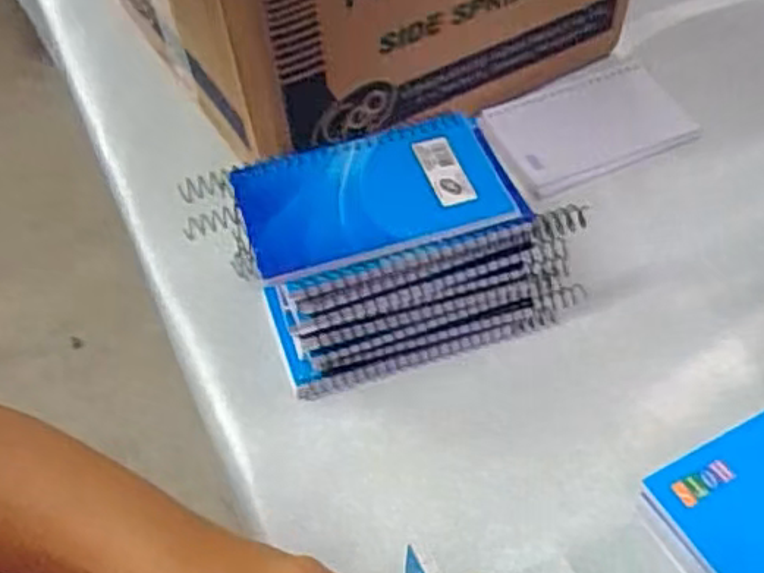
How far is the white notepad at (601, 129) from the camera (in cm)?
59.0
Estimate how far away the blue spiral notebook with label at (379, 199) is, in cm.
43.1
